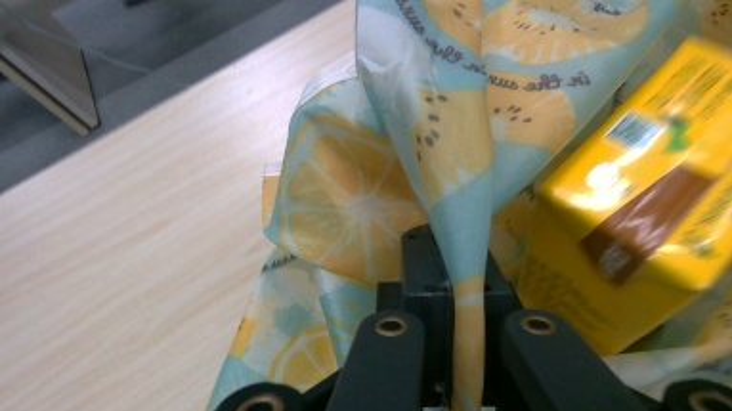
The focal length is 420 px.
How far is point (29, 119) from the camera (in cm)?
153.6
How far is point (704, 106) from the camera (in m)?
0.103
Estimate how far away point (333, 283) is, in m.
0.157
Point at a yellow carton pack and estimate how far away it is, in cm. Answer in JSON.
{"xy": [660, 195], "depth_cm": 9.4}
